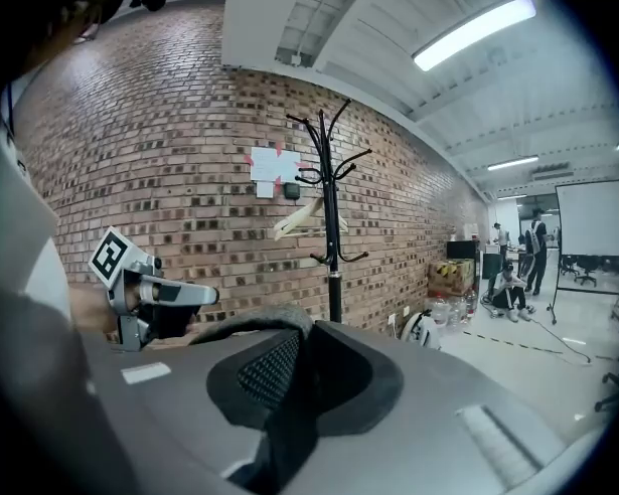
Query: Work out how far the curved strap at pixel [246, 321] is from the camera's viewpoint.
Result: I'd estimate 9.6 cm.
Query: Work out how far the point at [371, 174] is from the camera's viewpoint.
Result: I'd estimate 110.4 cm.
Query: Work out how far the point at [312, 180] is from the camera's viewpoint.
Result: I'd estimate 90.7 cm.
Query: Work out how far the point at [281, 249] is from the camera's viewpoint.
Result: I'd estimate 83.1 cm.
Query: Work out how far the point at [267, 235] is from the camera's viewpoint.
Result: I'd estimate 80.1 cm.
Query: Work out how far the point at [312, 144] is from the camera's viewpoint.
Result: I'd estimate 90.7 cm.
